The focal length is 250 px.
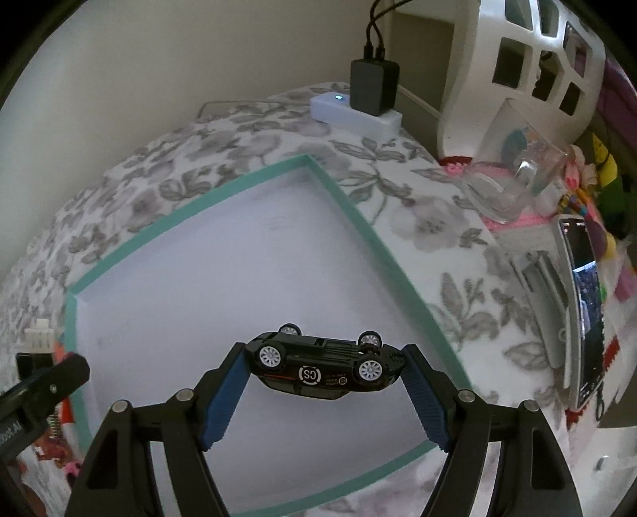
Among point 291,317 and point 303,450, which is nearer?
point 303,450

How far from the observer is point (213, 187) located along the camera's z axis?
9.08 inches

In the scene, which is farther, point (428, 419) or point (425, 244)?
point (425, 244)

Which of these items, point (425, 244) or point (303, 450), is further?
point (425, 244)

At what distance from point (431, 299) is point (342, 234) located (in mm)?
84

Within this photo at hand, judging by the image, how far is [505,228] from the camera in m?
0.204

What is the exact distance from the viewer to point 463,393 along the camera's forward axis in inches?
2.78

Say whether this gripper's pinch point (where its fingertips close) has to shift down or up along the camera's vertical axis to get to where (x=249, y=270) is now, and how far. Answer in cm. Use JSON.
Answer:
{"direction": "up", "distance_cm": 4.4}

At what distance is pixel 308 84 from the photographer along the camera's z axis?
1.190 ft

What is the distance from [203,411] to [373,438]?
10.8 cm

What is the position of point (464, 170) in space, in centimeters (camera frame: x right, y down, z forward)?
(16.5, -12.9, 23.2)

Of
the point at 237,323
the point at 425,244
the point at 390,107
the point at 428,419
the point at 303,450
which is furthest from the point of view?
the point at 390,107

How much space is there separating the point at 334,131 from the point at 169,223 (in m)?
0.218

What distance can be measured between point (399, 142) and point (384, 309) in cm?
21.2

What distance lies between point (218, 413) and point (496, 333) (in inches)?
7.34

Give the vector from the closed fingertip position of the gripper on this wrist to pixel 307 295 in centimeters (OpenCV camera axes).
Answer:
(-1.2, -2.6, 4.1)

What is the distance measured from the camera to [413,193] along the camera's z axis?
0.211 m

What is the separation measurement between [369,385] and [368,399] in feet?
0.168

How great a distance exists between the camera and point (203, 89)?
0.302 m

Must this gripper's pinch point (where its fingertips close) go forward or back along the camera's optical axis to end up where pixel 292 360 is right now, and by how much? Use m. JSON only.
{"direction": "back", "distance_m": 0.028}

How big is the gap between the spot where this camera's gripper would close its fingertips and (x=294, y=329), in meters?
0.019

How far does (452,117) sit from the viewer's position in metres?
0.204

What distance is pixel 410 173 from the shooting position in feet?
0.734

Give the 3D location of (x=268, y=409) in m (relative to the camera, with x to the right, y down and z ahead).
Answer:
(-0.034, 0.082, 0.138)

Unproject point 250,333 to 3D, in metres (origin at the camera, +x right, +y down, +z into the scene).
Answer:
(-0.050, 0.036, 0.160)

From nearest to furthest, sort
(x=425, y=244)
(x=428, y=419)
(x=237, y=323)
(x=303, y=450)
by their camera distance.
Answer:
(x=428, y=419) → (x=303, y=450) → (x=237, y=323) → (x=425, y=244)

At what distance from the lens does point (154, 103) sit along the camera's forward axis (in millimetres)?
280
